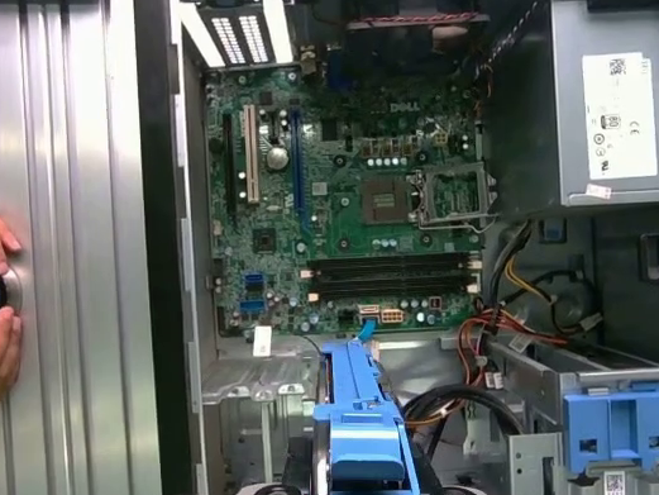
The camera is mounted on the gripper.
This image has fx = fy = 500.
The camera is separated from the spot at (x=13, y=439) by 0.472m.
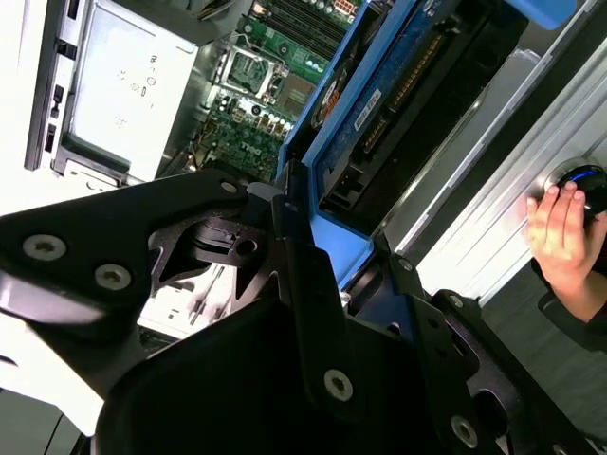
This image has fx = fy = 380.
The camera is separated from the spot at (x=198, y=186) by 0.103m.
